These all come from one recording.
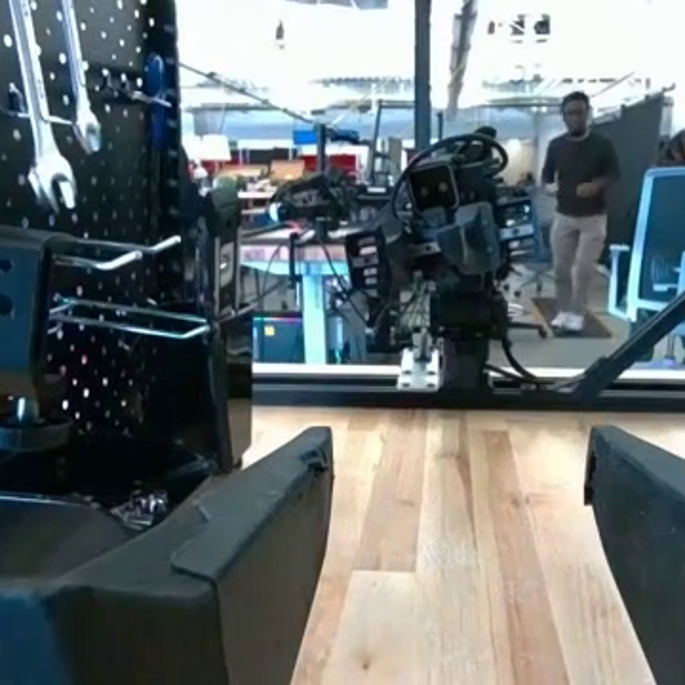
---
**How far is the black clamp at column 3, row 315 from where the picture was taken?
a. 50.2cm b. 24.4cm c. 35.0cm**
b

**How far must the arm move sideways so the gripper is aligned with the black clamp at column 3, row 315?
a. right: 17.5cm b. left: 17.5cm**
b

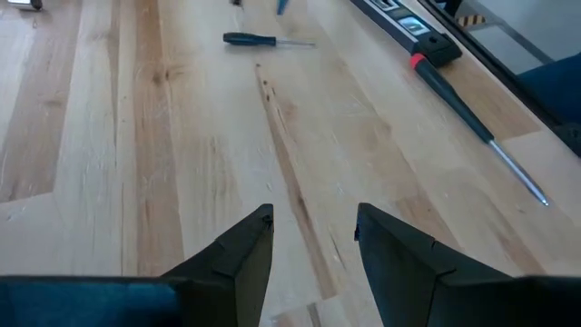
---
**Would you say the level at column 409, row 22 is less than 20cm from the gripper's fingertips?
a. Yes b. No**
b

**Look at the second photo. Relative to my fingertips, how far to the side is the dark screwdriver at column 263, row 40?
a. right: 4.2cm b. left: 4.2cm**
b

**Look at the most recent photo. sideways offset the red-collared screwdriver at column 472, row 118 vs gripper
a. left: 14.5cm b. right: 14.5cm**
b

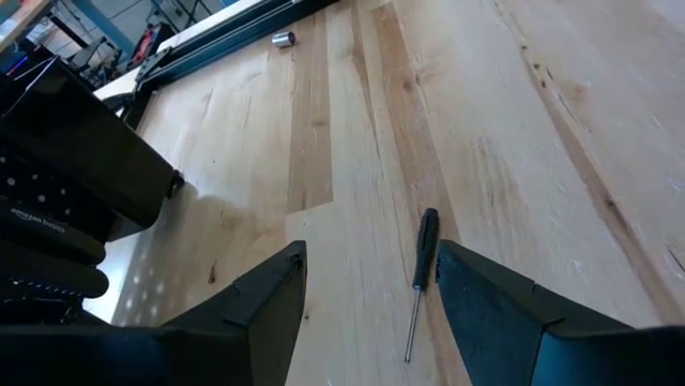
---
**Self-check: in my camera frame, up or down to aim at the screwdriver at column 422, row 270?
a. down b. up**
a

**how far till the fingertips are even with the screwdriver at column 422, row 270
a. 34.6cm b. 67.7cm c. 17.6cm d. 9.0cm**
d

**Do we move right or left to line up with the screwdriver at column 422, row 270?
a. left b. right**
b

